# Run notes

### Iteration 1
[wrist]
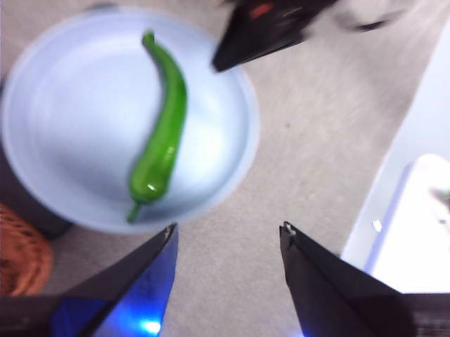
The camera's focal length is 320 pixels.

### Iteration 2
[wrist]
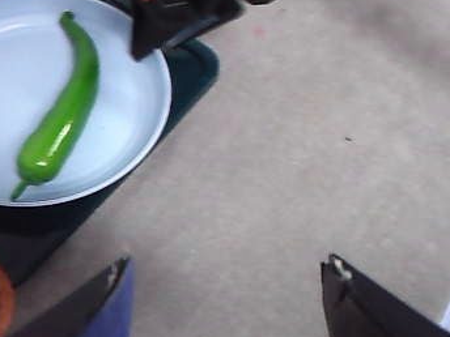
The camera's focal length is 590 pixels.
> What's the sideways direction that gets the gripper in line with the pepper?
Left.
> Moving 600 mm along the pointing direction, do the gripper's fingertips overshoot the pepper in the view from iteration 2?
Yes.
